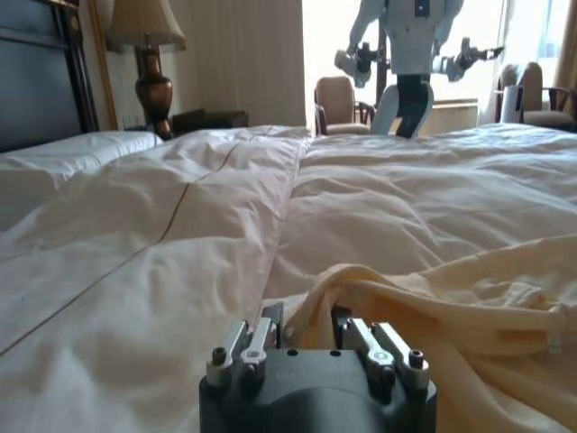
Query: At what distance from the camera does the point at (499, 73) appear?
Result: The point at (499, 73) appears at a camera distance of 12.8 feet.
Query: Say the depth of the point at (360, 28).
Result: In camera coordinates, the point at (360, 28) has a depth of 5.2 feet.
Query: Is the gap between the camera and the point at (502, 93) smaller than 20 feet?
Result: Yes
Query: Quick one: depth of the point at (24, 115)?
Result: The distance between the lens and the point at (24, 115) is 3.8 feet.
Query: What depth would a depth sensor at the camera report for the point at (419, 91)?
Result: The range from the camera to the point at (419, 91) is 5.3 feet.
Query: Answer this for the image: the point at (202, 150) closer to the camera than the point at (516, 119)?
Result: Yes
